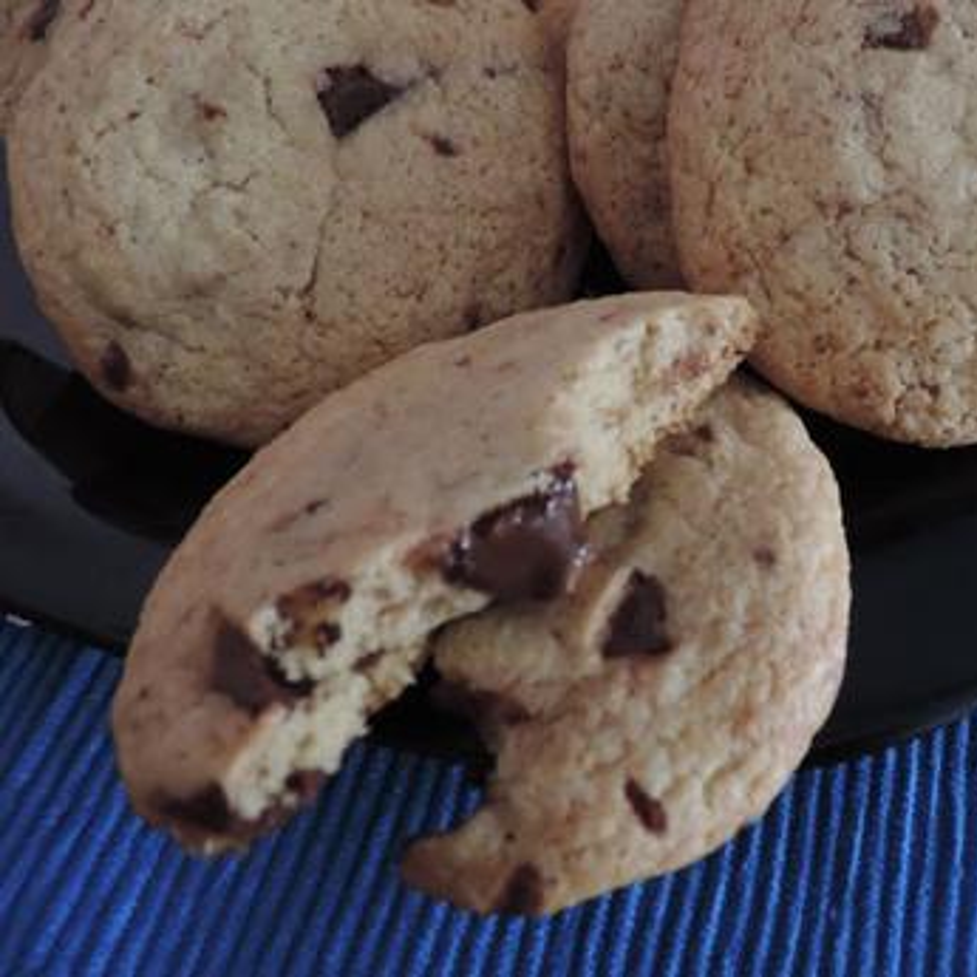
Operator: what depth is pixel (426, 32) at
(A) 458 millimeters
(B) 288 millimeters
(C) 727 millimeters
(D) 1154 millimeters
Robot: B
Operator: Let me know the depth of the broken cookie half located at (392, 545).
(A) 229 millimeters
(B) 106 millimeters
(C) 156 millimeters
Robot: A
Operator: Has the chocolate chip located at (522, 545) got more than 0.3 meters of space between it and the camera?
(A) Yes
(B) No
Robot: B
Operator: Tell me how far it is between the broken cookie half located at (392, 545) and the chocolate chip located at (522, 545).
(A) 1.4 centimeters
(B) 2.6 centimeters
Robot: A
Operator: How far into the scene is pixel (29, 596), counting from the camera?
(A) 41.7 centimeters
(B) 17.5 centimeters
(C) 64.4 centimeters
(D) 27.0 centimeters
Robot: D
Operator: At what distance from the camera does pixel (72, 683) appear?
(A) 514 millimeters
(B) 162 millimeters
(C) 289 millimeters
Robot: C
